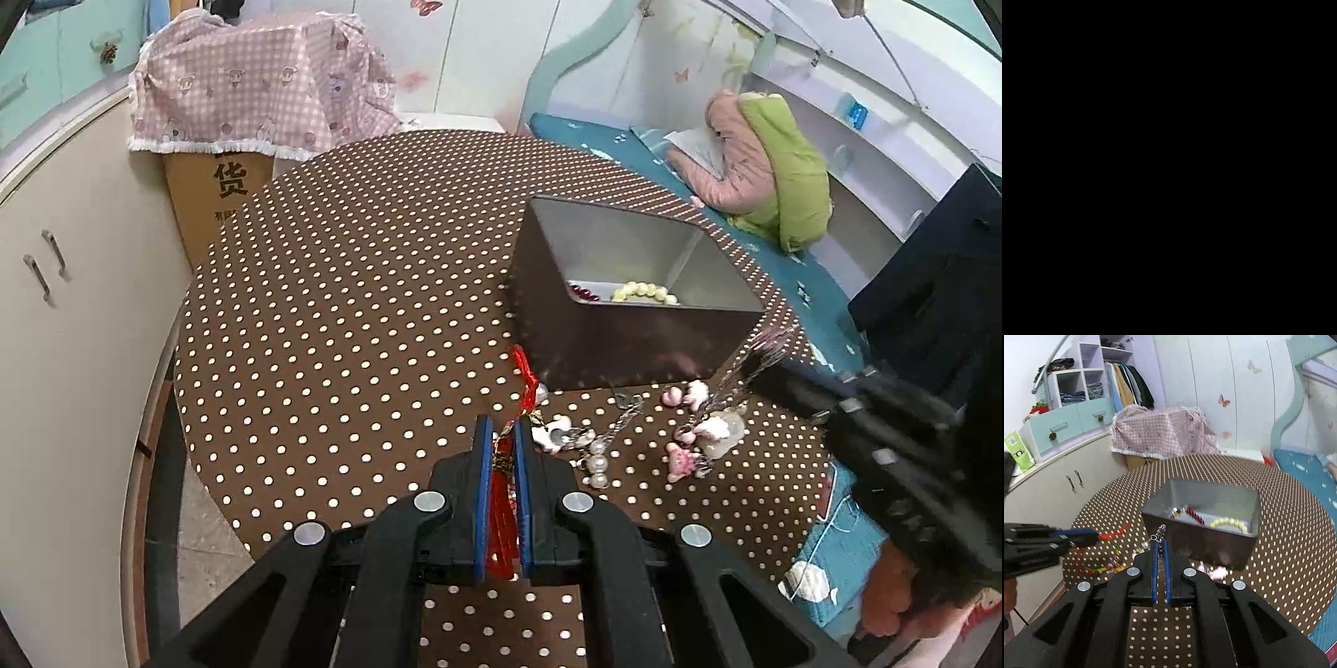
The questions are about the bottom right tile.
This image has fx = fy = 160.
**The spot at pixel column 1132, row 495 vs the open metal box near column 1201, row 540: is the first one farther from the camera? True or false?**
True.

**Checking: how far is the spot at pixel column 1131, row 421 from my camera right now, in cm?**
98.4 centimeters.

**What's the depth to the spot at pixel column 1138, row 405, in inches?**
47.6 inches.

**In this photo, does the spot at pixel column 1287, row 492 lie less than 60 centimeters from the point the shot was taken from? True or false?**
True.

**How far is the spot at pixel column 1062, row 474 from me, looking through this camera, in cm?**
75.4 centimeters.

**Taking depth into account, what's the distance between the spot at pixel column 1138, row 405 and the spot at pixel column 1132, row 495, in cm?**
121.7 centimeters.

